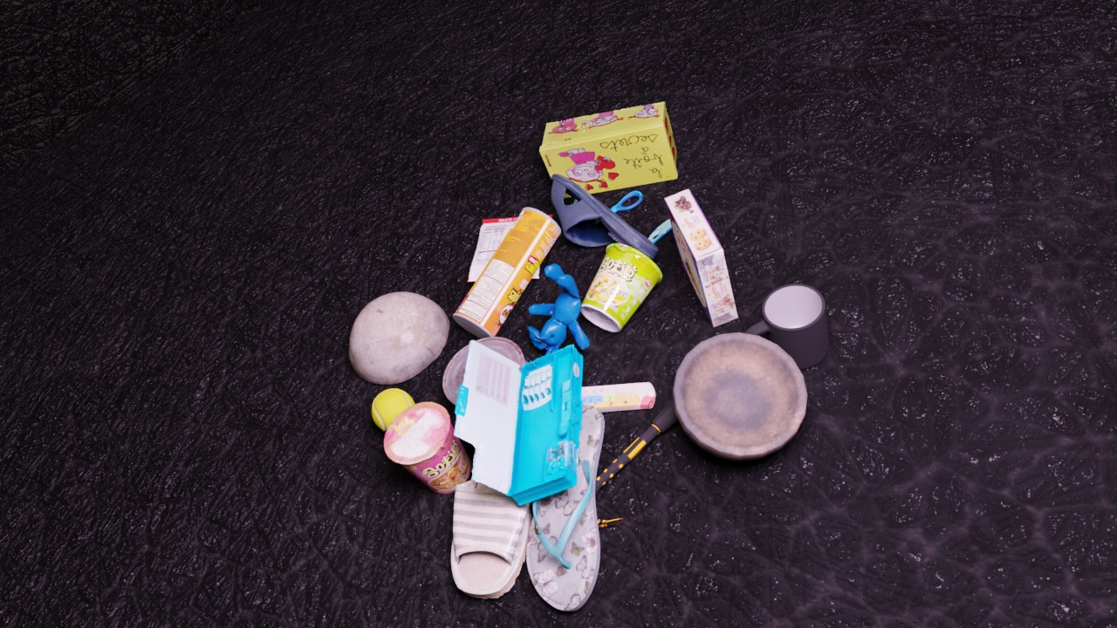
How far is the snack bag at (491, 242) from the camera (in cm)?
138.5
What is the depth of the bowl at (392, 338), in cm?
131.9
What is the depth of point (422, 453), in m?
1.056
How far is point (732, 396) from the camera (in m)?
0.972
